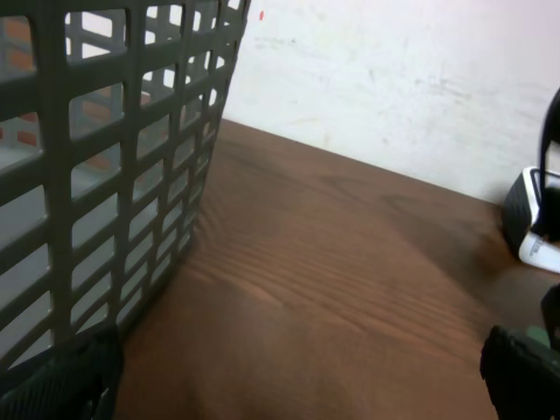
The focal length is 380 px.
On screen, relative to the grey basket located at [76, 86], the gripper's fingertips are lower.
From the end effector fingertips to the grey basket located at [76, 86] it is 9.4cm.
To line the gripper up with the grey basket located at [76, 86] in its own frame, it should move 6.3cm left and 5.7cm up.
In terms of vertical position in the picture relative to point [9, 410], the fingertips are further up.
